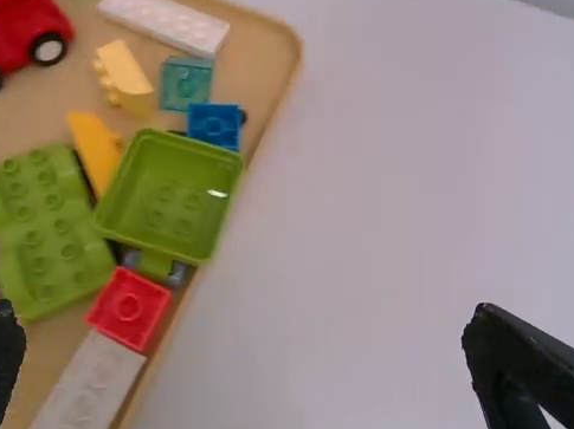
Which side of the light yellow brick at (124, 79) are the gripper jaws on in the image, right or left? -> Right.
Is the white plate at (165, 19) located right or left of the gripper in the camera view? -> Left.
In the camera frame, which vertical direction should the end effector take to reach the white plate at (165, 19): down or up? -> Up.
